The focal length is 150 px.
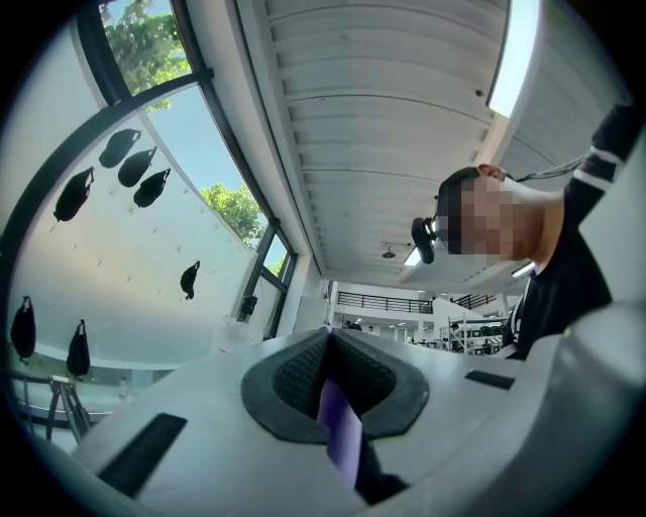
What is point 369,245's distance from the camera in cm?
266.0

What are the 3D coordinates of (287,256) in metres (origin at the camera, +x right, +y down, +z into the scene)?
(-0.687, 0.003, 2.602)

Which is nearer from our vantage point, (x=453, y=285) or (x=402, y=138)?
(x=402, y=138)

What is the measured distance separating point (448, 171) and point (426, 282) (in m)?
2.983

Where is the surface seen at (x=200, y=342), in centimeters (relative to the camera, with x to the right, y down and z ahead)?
(-104.1, 71.1, 94.5)

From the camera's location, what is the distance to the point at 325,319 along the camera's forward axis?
221.3 centimetres

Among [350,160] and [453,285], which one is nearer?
[350,160]

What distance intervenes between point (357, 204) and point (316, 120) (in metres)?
1.081

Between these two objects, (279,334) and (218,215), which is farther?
(279,334)

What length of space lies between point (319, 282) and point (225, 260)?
8.960 ft

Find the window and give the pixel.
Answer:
[142, 62]

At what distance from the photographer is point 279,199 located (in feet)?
5.359

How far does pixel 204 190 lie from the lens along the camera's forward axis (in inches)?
36.06

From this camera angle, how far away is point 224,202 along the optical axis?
114.3 cm

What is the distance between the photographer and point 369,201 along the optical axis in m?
1.798

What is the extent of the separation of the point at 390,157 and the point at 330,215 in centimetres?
114.6

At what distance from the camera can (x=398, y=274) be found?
11.416 feet

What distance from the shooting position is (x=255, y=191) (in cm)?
147.7
